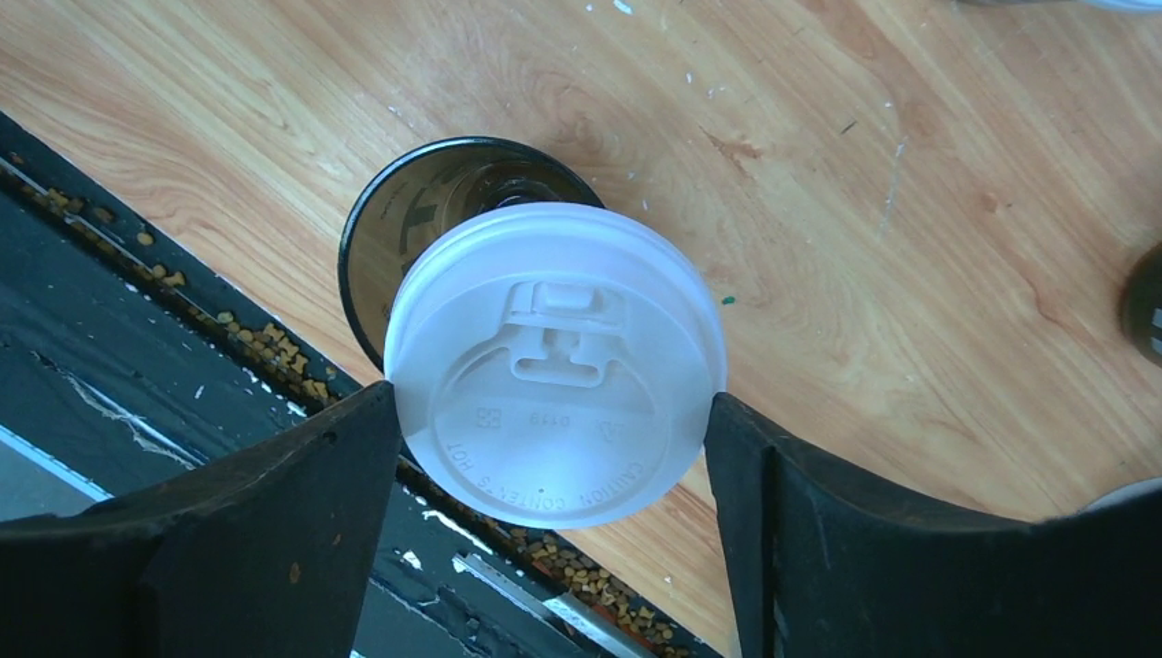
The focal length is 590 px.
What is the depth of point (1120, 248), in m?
0.256
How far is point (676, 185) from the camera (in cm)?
25.6
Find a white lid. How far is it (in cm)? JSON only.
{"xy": [554, 346], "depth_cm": 13.6}
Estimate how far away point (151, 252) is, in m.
0.299
